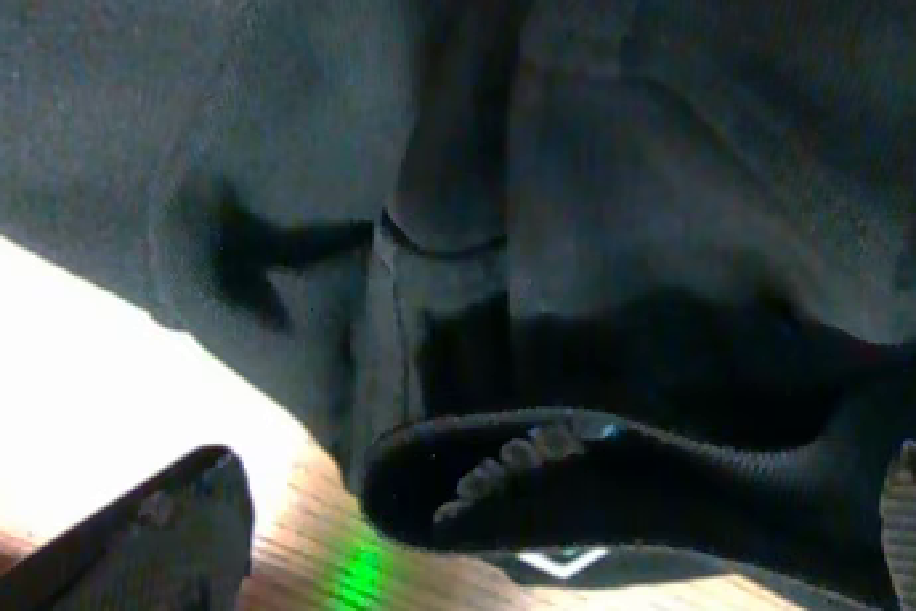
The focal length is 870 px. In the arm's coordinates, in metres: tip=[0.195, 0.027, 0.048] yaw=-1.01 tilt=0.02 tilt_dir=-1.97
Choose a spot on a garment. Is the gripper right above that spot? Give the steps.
Garment: at (726, 86)
Going straight down, the gripper lands at: (560, 294)
Offset right in the image ≈ 0.020 m
Offset up in the image ≈ 0.036 m
Image right, in the arm's axes = (cos(yaw), sin(yaw)) = (cos(-1.01), sin(-1.01)) = (0.532, -0.847)
Image up, in the arm's axes = (-sin(yaw), cos(yaw)) = (0.847, 0.532)
Move = offset right * image right + offset up * image up = 0.020 * (0.532, -0.847) + 0.036 * (0.847, 0.532) = (0.041, 0.002) m
Target = tip + move = (0.195, 0.027) + (0.041, 0.002) = (0.236, 0.029) m
Distance to move = sqrt(0.041^2 + 0.002^2) = 0.041 m
Lined up (within 0.02 m)? 0.041 >= 0.02, so no
